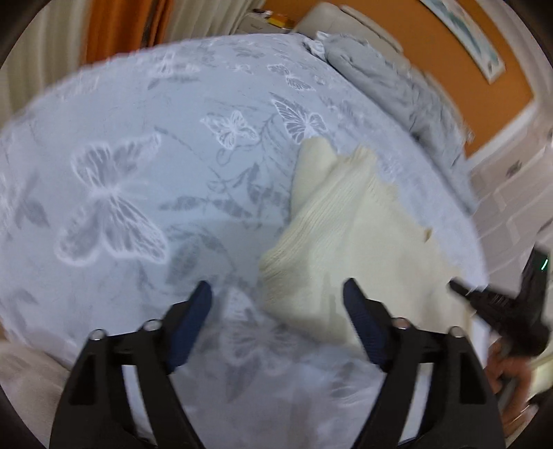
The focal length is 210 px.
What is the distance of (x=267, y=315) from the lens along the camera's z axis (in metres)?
0.157

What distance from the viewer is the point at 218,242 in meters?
0.165

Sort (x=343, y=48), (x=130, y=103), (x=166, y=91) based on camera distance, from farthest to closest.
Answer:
(x=343, y=48) → (x=166, y=91) → (x=130, y=103)

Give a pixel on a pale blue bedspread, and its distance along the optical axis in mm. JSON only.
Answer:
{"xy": [138, 172], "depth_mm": 154}

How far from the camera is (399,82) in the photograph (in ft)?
3.323

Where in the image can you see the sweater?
[349,238]

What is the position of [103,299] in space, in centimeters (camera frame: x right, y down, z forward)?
(-11.5, 5.0, 10.2)

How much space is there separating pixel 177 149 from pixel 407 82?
5.548ft

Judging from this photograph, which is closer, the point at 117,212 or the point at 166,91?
the point at 117,212

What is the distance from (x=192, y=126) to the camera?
20.4cm

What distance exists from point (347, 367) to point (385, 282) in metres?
0.108

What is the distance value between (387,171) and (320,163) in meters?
0.279

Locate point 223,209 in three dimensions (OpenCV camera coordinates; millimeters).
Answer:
(-44, -13, 180)

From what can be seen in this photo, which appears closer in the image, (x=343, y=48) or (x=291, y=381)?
(x=291, y=381)

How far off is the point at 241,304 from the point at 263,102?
288 millimetres

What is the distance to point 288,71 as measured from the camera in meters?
0.435

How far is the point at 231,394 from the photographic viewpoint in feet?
0.373

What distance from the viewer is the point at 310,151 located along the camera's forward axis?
0.239m

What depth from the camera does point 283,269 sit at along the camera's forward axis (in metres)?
0.148
